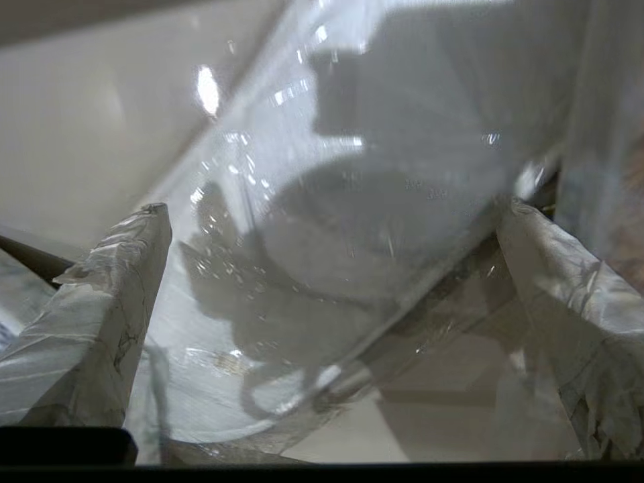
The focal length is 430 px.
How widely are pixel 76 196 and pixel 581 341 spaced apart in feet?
0.752

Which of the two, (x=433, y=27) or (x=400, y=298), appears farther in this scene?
(x=400, y=298)

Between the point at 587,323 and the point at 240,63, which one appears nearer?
the point at 587,323

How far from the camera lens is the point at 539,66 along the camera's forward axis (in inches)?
4.35

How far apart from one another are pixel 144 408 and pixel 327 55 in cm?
16.3

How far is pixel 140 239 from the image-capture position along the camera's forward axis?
9.9 cm

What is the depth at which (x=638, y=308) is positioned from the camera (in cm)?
8.2

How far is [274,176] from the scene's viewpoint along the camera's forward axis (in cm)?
13.5

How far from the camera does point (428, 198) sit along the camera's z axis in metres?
0.125

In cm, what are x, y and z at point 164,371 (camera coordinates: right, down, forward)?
(-7.0, 5.8, 18.7)

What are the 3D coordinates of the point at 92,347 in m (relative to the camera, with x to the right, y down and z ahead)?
(-0.039, 0.018, 0.071)

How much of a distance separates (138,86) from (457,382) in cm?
19.4

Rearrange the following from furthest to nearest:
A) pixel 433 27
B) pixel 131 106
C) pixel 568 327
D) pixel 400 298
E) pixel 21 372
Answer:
pixel 131 106 → pixel 400 298 → pixel 433 27 → pixel 568 327 → pixel 21 372

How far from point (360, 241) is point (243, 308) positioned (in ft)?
0.175

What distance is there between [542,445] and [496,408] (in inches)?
1.01

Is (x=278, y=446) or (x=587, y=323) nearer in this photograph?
(x=587, y=323)

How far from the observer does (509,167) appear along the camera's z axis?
11.9 centimetres

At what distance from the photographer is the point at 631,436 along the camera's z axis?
73 mm

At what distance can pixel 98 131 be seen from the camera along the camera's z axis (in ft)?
0.657

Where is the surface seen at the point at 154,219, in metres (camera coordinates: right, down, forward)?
(-0.043, -0.006, 0.107)

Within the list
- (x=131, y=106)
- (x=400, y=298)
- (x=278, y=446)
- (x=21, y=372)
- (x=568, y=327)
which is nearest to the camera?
(x=21, y=372)

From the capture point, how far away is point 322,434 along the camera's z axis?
0.775 feet

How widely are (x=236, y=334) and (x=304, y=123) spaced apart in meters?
0.085
